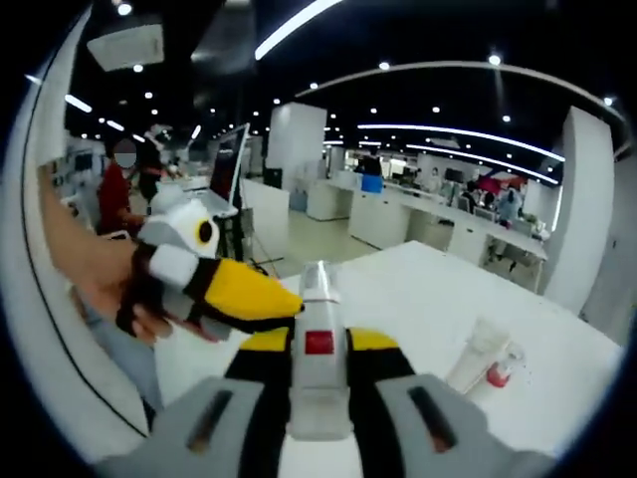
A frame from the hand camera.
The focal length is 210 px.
### Measure the straight-line distance from the spot at pixel 354,312 to the spot at pixel 331,297. (Unit: mm) Answer in JSON.
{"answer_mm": 402}

### What distance separates the spot at pixel 331,297 from the camera? (Unit: mm) Answer in JSON.
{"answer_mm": 110}

### Depth estimate for the spot at pixel 180,368, please. (Unit: mm) Answer in JSON.
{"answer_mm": 249}

### distance the spot at pixel 180,368 and the spot at pixel 279,224
(Unit: mm) Answer in JSON.
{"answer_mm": 1922}

### Distance, the spot at pixel 424,340 to the spot at pixel 472,238? (Unit: mm) Answer in JSON.
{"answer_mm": 1977}

### Can you tell how far the spot at pixel 141,272 is from the camera? (Unit: mm) Answer in JSON.
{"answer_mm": 107}

### Determine the additional camera distance of the spot at pixel 472,238 over the spot at pixel 354,312. (Unit: mm) Answer in JSON.
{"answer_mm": 1307}

### What's the range from the camera to the spot at pixel 424,340? (Unit: mm) Answer in JSON.
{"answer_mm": 383}

